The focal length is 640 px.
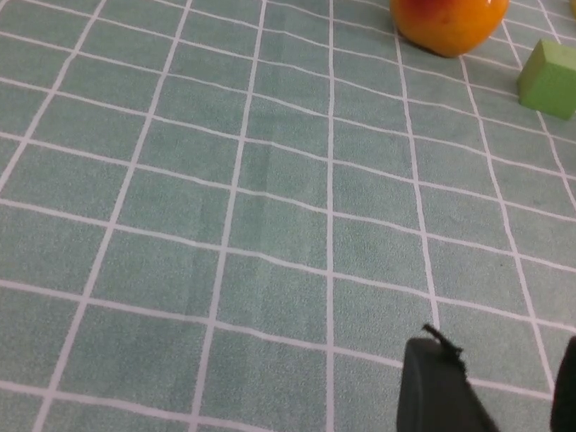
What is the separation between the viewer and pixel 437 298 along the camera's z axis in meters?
0.280

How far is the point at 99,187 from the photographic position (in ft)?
0.877

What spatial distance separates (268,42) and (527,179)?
0.172 metres

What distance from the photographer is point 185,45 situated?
14.30 inches

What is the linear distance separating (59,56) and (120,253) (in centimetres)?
13.5

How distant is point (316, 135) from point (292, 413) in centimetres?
16.4

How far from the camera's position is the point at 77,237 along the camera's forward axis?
0.245 metres

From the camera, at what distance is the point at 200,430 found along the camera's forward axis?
0.204m

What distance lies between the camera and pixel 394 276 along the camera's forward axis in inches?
11.11

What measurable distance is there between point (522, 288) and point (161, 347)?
17.3cm

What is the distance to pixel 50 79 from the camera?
0.308m

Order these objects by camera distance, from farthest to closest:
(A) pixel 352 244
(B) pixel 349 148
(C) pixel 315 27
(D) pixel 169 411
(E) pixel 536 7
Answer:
(E) pixel 536 7
(C) pixel 315 27
(B) pixel 349 148
(A) pixel 352 244
(D) pixel 169 411

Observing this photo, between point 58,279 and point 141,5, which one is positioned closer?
point 58,279

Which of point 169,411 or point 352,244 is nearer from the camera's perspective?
point 169,411

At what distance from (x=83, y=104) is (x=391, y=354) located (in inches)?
7.18

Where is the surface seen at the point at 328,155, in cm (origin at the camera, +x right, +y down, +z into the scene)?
(2.1, -3.1, 33.0)

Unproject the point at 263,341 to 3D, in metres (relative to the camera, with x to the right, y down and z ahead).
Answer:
(-0.009, 0.047, 0.237)

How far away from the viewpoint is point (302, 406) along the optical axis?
0.223m

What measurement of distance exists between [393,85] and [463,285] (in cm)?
15.7

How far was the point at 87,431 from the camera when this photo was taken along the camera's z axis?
0.634 ft

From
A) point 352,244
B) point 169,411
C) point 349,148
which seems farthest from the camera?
point 349,148

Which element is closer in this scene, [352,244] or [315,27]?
[352,244]

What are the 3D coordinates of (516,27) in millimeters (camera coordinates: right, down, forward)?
(180, -150, 520)
